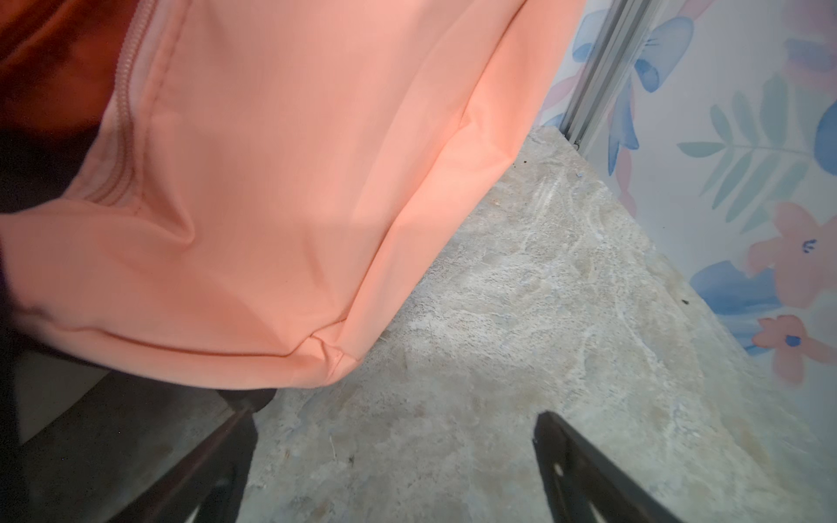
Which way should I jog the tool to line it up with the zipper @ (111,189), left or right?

Left.

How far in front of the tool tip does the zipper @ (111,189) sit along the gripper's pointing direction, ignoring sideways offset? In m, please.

0.04 m.

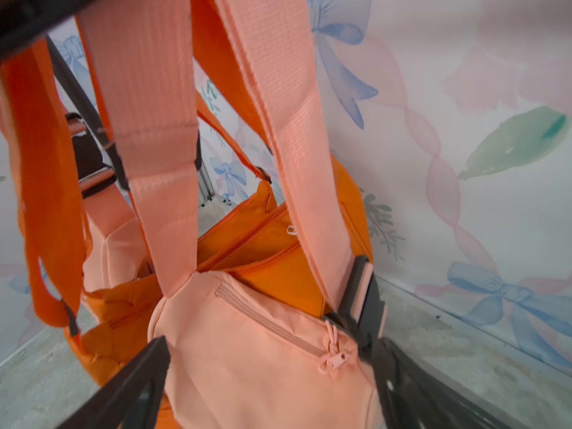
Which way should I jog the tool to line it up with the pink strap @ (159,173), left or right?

Left.

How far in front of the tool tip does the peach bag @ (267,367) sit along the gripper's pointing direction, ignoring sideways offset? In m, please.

0.11 m.

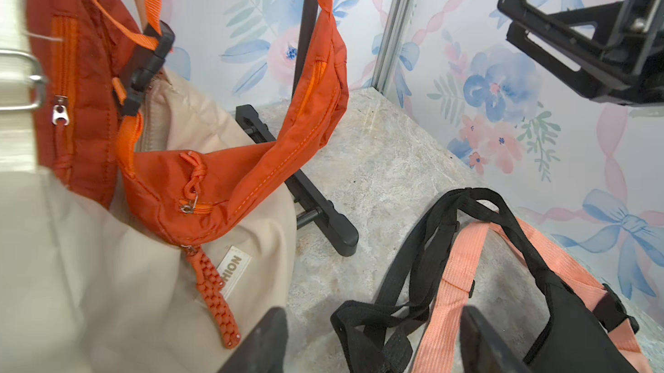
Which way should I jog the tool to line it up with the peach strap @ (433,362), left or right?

Right.

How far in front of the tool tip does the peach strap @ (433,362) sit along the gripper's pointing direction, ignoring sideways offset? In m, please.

0.13 m.

